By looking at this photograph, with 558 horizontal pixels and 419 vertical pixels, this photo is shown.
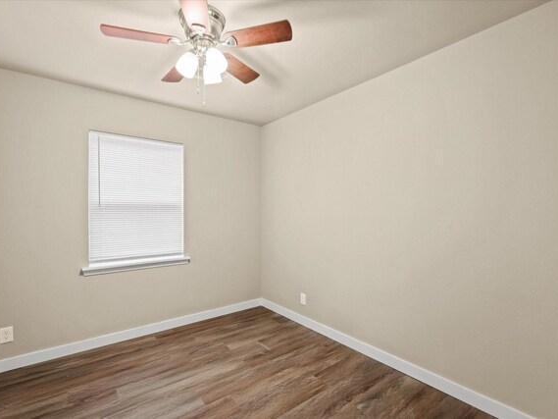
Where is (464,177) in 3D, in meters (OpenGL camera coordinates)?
(1.33, 0.23, -2.20)

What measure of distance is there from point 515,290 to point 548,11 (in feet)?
5.64

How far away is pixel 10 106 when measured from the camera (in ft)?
8.17

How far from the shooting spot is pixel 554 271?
1.84 meters

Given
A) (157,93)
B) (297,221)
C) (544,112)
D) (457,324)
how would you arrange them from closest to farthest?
(544,112), (457,324), (157,93), (297,221)

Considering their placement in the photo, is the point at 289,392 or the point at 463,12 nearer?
the point at 463,12

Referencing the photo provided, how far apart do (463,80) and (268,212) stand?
101 inches

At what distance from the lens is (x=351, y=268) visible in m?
2.97

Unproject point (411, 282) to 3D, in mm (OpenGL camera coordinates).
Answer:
(1090, -599, -2509)

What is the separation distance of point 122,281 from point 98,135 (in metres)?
1.48

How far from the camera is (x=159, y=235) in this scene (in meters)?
3.33

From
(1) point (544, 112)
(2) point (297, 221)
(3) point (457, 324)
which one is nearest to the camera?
(1) point (544, 112)

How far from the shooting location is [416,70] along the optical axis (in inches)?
97.0

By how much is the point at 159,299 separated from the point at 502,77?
3602 mm

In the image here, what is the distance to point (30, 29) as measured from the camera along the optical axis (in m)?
1.99

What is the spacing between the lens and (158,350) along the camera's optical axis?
2.87 metres

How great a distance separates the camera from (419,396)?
7.36 ft

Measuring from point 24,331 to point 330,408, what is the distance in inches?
104

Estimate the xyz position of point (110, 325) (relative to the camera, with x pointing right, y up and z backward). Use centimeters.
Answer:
(-171, -117, -298)

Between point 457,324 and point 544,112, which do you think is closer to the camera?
point 544,112

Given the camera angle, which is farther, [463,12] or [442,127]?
[442,127]

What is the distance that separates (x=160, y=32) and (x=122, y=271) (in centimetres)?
225

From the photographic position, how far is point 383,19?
1964mm
